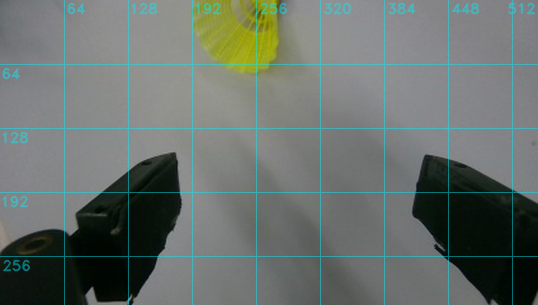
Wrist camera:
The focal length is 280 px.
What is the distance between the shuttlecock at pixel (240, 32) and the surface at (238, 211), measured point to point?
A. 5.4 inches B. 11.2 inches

A

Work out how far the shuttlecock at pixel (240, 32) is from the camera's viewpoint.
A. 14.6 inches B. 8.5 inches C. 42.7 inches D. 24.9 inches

B

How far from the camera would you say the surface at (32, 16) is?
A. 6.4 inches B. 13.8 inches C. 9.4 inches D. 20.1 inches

C

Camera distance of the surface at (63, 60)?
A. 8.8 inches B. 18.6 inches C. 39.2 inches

A

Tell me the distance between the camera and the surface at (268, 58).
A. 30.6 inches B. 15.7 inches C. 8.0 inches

C

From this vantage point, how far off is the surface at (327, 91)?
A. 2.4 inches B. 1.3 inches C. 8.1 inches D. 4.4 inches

C

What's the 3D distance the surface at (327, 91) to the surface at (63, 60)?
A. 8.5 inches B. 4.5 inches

A

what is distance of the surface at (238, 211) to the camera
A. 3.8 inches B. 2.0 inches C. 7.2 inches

C

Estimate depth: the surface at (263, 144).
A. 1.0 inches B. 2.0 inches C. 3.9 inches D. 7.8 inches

D

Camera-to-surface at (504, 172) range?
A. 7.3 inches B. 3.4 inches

A

